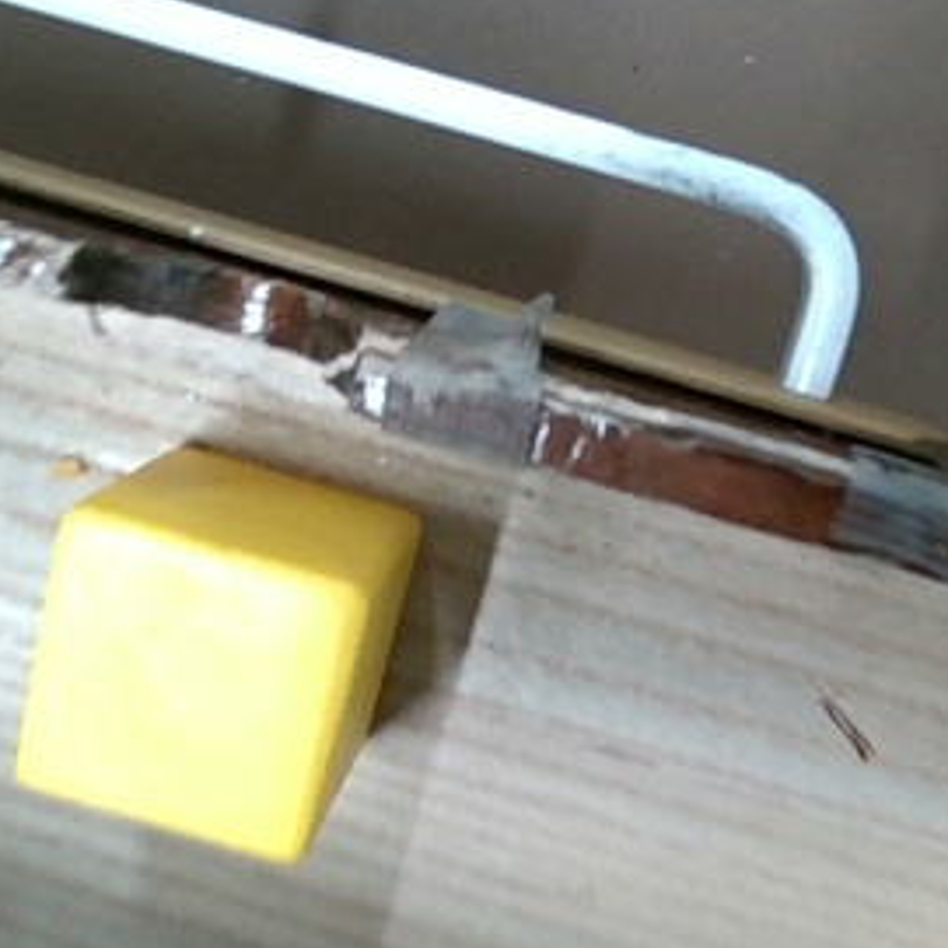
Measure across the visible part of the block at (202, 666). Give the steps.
True size ~ 6.5 cm
Edges: (156, 825), (262, 466)
Size in the image = sqrt((262 - 156)**2 + (825 - 466)**2) = 374 px
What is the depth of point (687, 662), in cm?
25.4
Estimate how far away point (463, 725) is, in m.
0.262
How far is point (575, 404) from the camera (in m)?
0.177
